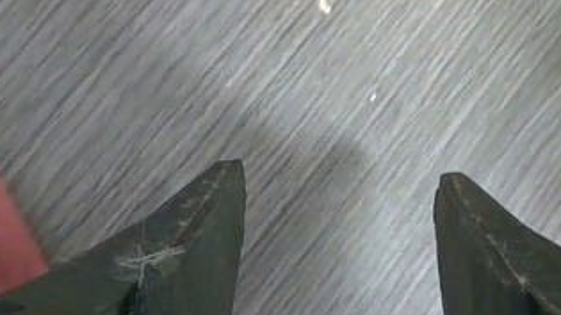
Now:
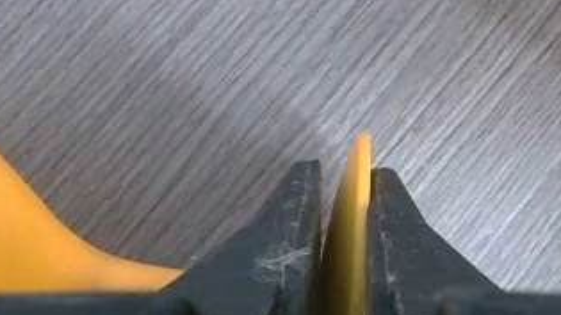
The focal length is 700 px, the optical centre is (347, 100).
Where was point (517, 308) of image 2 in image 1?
on the gripper
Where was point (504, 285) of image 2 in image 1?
[435, 69]
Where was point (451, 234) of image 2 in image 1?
[384, 16]
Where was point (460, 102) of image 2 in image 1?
out of view
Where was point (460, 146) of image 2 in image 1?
out of view
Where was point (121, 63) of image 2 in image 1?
out of view
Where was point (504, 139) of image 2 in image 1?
out of view
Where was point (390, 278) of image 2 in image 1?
on the gripper
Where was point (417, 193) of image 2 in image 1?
out of view
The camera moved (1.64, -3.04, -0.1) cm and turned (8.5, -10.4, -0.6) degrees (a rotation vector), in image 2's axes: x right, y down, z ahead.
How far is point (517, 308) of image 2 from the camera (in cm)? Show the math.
In image 1: it moves with the camera, so can't triangulate
Depth ≈ 3.4 cm
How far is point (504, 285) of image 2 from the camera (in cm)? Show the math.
In image 1: (435, 69)
Lens distortion: small
Without the rotation = (435, 69) rotated by (-8.5, 10.4, 0.6) degrees = (569, 176)
Disparity in y = 176 − 285 = -109 px
Pixels from centre = 176 − 100 = 76 px
Depth = (focal length × move down − pixels from centre × move ahead) ÷ disparity = (700 × (-3.04) − 76 × (-0.1)) ÷ (-109) = (-2128 − (-7.6)) ÷ (-109) = -2120.4 ÷ (-109) = 19.5 cm
